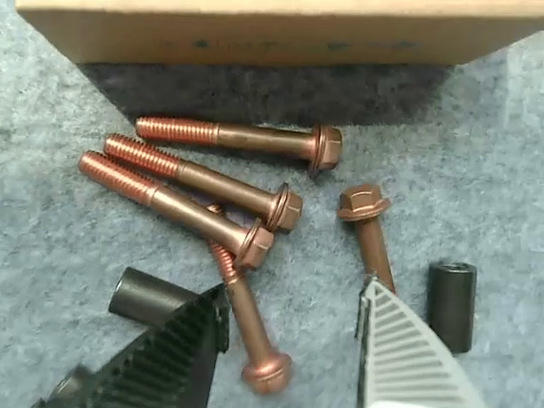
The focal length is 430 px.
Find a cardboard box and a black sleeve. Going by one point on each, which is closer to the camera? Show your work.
Cardboard box: pixel (283, 29), depth ~ 12.5 cm
Black sleeve: pixel (145, 296), depth ~ 15.3 cm
Depths: 12.5 < 15.3
Closer to the camera: cardboard box
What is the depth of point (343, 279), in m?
0.178
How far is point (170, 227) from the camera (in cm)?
16.7
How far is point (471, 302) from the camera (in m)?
0.172
